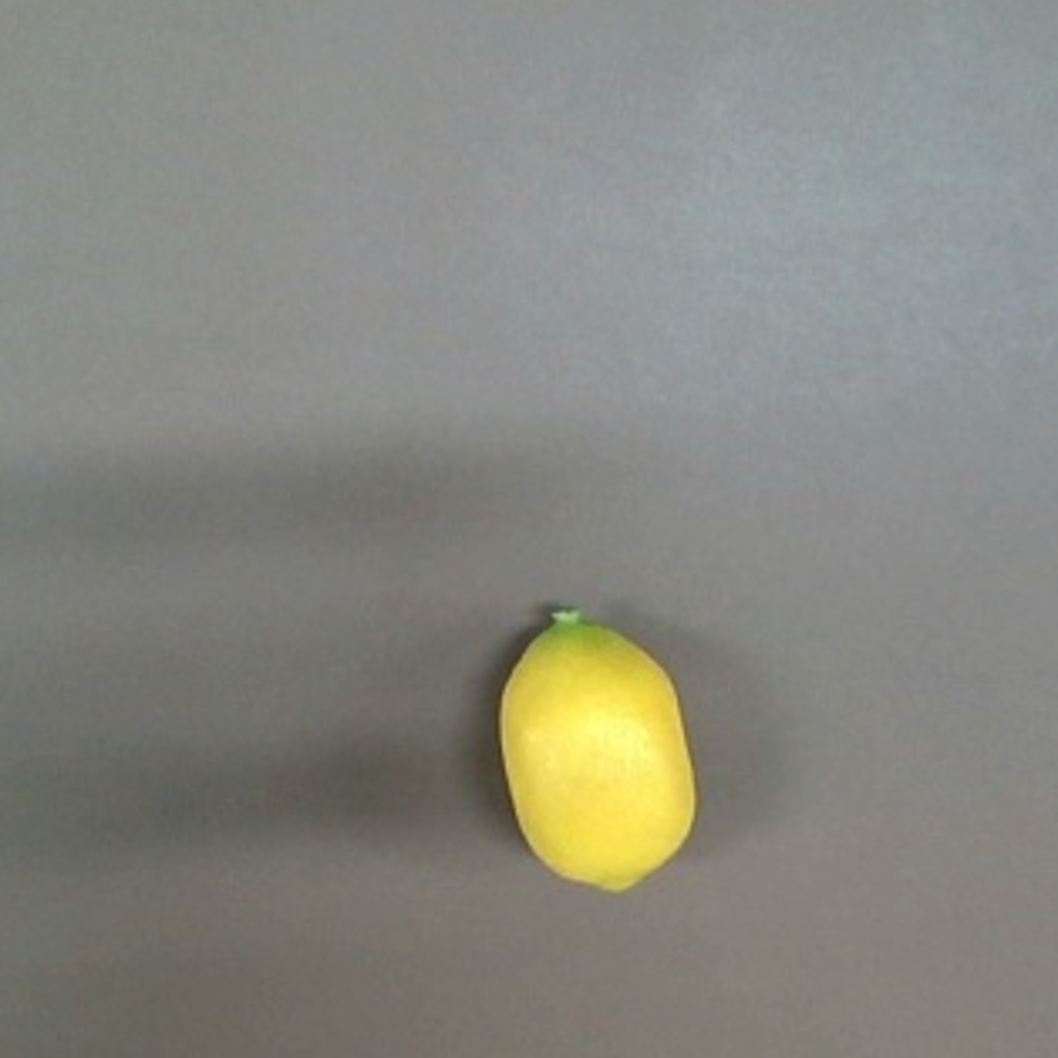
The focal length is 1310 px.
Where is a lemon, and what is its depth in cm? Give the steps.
Position in the image: (598, 756)
Edge pixels: (567, 613), (622, 887)
Span in the image = √((622 - 567)² + (887 - 613)²) = 279 px
Physical span ≈ 9.1 cm
Distance from the camera = focal length · physical span / span in the image = 1310 · 9.1 / 279 = 42.7 cm
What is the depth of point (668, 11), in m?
0.40
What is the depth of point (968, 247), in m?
0.42
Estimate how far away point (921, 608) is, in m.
0.45
